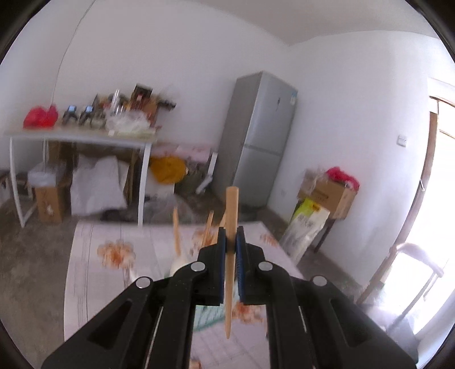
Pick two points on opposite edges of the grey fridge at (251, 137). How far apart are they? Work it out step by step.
True size ≈ 80.1 cm
Edge pixels: (223, 130), (285, 146)
Size in the image = sqrt((285 - 223)^2 + (146 - 130)^2) = 64 px
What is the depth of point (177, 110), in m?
1.927
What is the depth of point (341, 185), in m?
1.196
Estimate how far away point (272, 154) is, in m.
2.016
